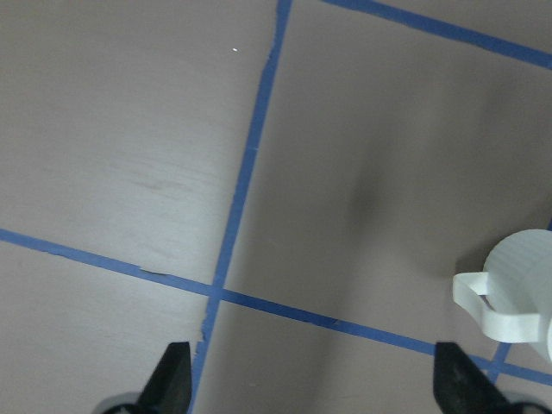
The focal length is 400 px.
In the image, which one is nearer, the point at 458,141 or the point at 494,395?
the point at 494,395

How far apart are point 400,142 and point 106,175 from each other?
242 mm

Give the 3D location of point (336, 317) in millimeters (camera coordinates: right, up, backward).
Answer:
(50, -97, -347)

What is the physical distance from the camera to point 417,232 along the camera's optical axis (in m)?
0.33

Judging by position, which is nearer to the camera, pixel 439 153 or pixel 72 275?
pixel 439 153

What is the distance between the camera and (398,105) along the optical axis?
0.31 meters

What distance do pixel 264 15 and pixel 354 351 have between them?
0.29 m

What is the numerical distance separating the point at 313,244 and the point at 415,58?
167 mm

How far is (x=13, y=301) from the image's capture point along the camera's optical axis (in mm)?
356

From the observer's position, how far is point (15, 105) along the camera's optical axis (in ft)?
1.06

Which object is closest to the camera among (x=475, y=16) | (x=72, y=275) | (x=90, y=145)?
(x=475, y=16)

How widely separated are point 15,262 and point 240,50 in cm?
26.7

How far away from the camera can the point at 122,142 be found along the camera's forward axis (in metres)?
0.33

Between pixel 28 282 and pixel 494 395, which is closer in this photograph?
pixel 494 395

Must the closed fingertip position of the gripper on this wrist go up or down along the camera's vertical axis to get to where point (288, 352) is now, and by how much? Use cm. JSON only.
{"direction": "down", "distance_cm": 7.2}

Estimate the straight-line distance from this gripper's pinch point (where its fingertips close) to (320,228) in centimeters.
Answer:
17.9

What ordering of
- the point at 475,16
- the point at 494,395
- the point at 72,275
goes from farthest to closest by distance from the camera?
the point at 72,275
the point at 475,16
the point at 494,395

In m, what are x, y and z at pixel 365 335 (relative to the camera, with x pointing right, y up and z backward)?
(0.075, -0.114, -0.349)

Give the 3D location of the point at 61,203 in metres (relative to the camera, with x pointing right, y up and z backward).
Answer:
(-0.185, 0.002, -0.338)

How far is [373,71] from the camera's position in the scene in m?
0.31

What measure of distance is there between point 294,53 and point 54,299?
0.29 m

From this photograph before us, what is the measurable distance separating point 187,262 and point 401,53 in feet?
0.79

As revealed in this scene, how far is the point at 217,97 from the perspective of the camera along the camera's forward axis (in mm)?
316

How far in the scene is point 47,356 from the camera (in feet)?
1.20

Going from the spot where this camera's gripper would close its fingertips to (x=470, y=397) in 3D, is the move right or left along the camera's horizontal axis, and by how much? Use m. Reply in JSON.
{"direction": "right", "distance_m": 0.044}

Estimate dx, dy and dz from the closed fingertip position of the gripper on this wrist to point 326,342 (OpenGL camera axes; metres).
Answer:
(0.029, -0.062, -0.192)

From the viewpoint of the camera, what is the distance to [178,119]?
12.64 inches
